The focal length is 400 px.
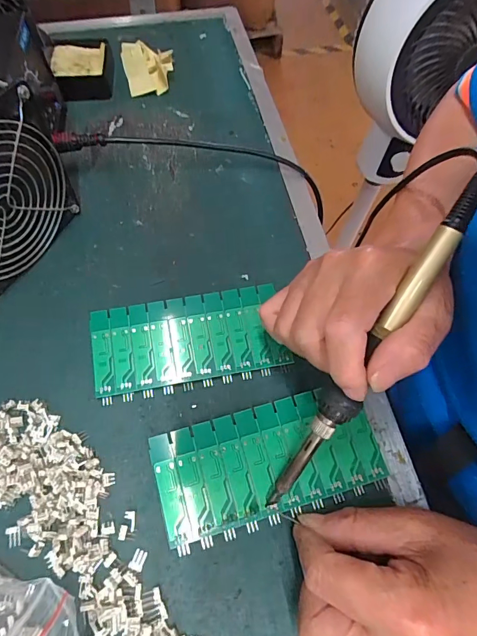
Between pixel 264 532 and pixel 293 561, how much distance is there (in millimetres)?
23

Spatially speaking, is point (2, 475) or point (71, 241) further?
point (71, 241)

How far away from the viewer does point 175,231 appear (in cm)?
34.2

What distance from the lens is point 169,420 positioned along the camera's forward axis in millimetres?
269

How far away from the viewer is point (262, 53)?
170.2cm

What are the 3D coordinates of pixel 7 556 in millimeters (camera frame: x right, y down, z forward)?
(-133, 137, 224)

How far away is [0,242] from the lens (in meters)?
0.276

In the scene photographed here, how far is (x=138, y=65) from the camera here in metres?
0.424

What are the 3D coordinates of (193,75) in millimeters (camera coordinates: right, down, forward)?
(-51, -275, 444)

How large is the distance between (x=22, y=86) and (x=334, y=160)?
1.426 meters

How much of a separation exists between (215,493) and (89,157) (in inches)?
12.46

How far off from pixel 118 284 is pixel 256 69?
30.6 centimetres

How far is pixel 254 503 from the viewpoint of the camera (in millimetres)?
242

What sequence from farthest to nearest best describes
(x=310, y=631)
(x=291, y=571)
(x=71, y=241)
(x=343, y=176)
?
(x=343, y=176)
(x=71, y=241)
(x=291, y=571)
(x=310, y=631)

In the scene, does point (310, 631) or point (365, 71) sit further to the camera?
point (365, 71)

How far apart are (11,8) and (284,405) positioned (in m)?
0.438

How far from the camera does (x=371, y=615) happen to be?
173 mm

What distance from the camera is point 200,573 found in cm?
22.9

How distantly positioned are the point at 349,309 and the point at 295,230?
169 mm

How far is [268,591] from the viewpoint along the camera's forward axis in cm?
22.8

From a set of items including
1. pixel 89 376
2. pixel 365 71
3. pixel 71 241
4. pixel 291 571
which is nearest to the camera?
pixel 291 571

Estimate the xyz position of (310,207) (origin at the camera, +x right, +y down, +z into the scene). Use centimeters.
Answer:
(6.9, -10.9, 39.2)
